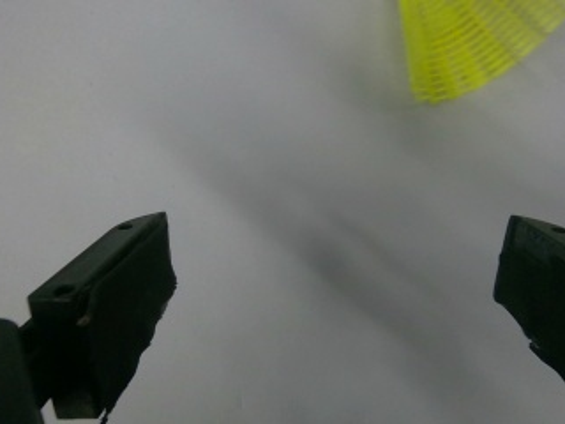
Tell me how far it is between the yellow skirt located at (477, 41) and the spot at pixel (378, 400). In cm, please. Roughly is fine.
It comes to 15 cm.
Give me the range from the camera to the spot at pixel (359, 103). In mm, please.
It's 162 mm away.
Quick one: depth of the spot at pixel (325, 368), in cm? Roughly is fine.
Estimated at 16 cm.
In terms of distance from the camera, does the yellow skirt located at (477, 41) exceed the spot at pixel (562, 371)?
yes
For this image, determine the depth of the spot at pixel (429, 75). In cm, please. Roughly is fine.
About 16 cm from the camera.
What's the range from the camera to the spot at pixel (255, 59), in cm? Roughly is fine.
17 cm, roughly.
